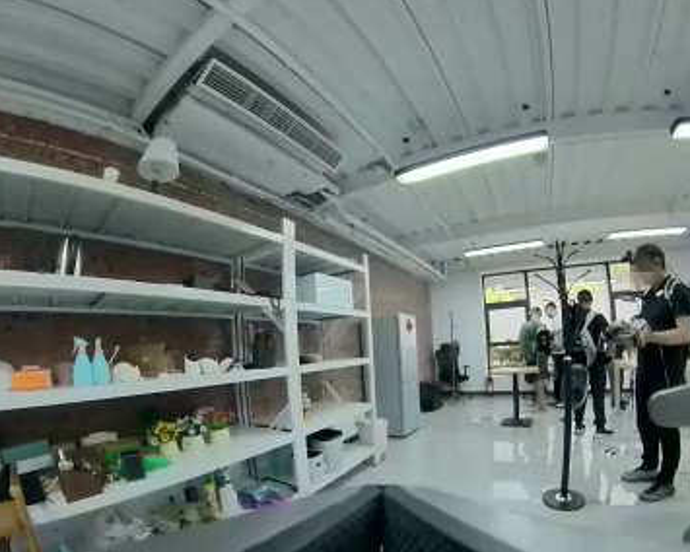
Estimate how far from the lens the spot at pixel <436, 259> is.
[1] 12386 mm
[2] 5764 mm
2
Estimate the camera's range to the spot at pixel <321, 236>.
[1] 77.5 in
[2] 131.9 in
2
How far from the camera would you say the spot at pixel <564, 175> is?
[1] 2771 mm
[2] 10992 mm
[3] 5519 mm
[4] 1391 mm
1
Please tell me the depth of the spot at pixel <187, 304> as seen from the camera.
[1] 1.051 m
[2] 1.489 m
2
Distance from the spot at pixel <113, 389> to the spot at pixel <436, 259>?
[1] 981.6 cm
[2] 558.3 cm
2
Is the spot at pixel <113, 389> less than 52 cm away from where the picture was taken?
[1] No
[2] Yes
1
